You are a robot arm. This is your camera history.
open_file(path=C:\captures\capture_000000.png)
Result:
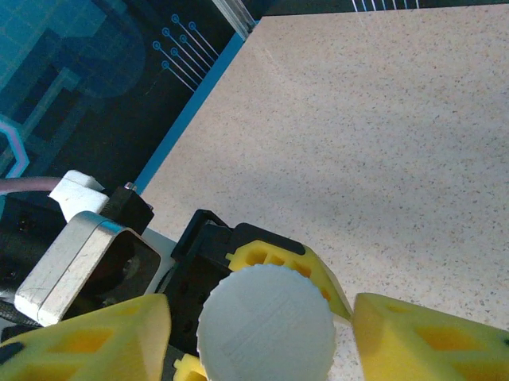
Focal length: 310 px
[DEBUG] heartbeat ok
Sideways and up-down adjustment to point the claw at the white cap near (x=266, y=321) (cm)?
0.2 cm to the right and 0.1 cm down should do it.

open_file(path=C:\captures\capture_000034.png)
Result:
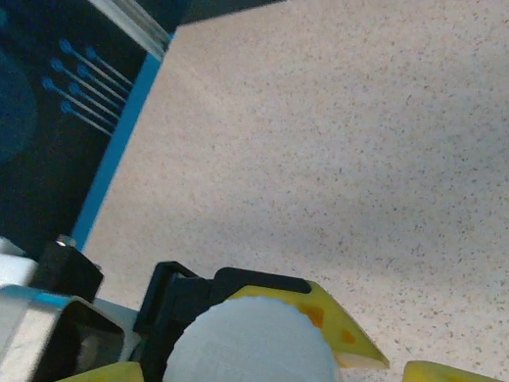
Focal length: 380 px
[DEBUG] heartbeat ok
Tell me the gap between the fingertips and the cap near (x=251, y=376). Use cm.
1.0 cm from the fingertips.

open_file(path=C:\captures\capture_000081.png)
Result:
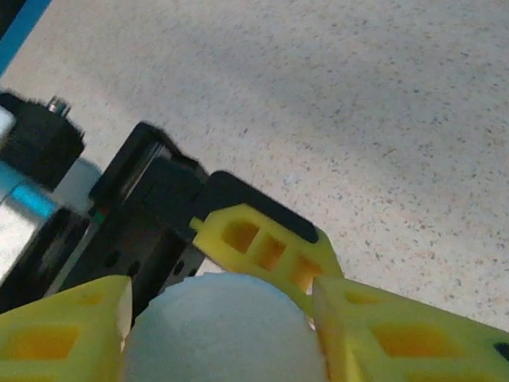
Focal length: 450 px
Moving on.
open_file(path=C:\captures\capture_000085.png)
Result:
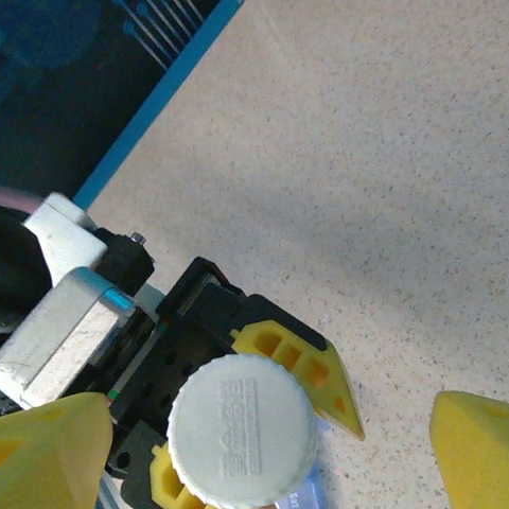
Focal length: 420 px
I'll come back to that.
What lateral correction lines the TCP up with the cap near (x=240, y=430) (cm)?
0.8 cm to the left to line up with the cap near (x=240, y=430).

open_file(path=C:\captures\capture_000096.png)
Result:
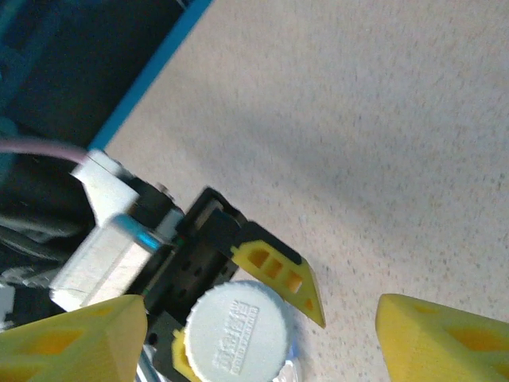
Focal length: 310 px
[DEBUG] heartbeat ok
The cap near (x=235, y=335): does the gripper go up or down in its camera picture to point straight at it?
Down in the wrist-cam view.

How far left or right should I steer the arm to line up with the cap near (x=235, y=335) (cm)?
Just about 0.9 cm to the left.

